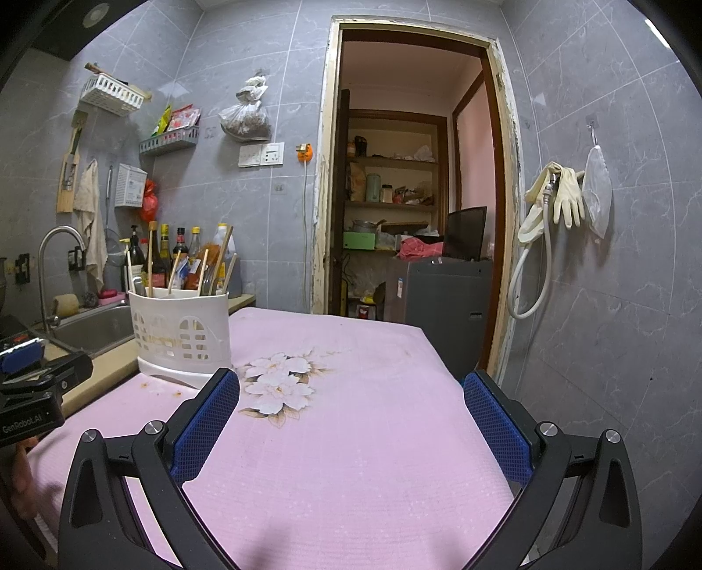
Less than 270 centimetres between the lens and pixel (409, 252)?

yes

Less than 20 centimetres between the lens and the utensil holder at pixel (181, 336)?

no

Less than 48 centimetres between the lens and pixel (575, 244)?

no

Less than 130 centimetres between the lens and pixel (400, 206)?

no

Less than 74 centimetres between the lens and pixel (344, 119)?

no

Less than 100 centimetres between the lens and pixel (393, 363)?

yes

